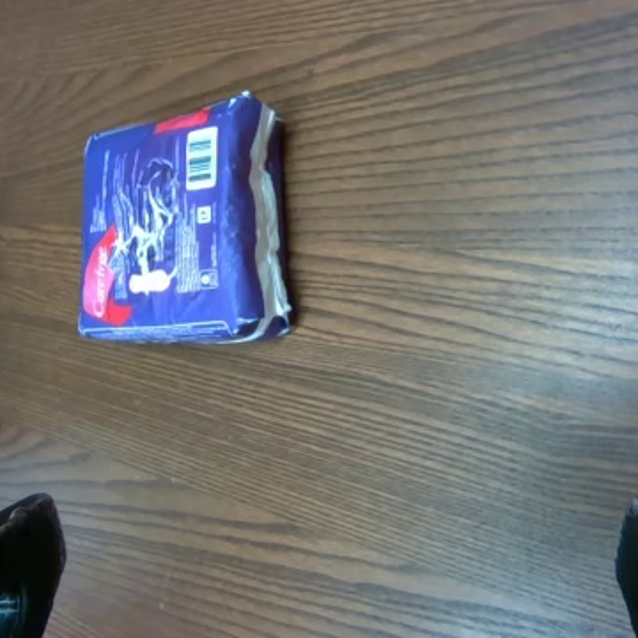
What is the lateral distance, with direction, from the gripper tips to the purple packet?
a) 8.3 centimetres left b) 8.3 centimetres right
a
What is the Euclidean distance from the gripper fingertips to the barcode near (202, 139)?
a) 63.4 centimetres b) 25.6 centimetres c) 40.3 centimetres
b
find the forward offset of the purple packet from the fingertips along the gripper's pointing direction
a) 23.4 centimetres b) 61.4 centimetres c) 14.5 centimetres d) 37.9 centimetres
a
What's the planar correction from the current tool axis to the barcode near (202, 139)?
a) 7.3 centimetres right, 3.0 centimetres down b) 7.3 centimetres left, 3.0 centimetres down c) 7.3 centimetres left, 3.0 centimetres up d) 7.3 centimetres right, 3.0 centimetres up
c
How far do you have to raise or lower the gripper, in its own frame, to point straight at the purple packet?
0.4 centimetres up
